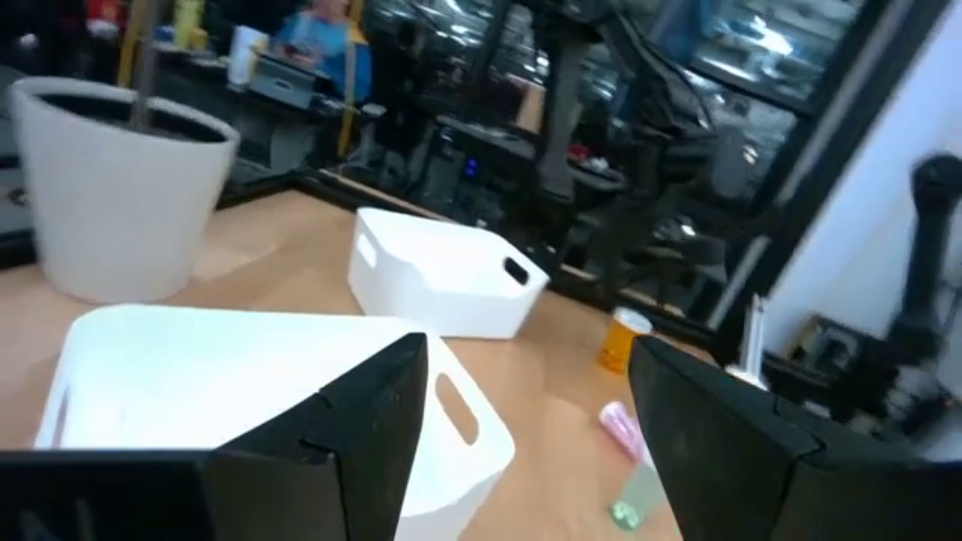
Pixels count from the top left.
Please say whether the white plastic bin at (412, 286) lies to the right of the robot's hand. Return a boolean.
false
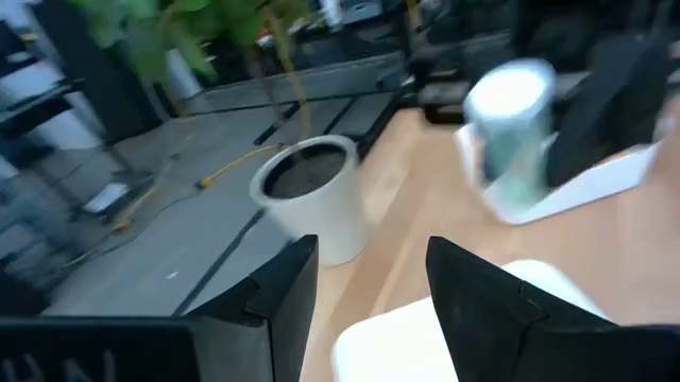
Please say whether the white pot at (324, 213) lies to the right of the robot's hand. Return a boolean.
false
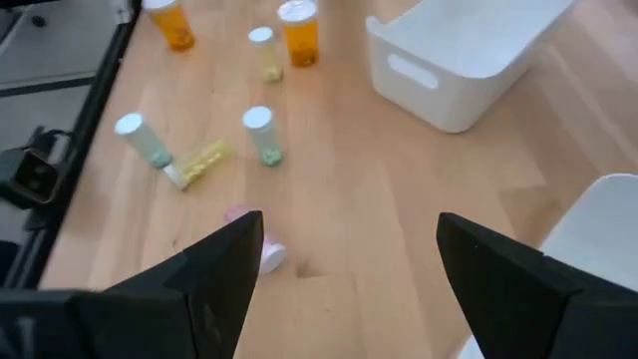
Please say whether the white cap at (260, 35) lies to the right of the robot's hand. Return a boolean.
false
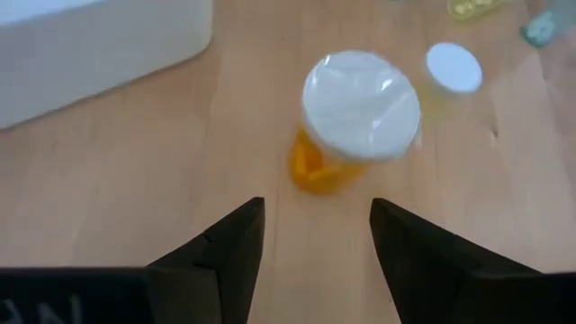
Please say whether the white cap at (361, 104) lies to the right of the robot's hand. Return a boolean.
true
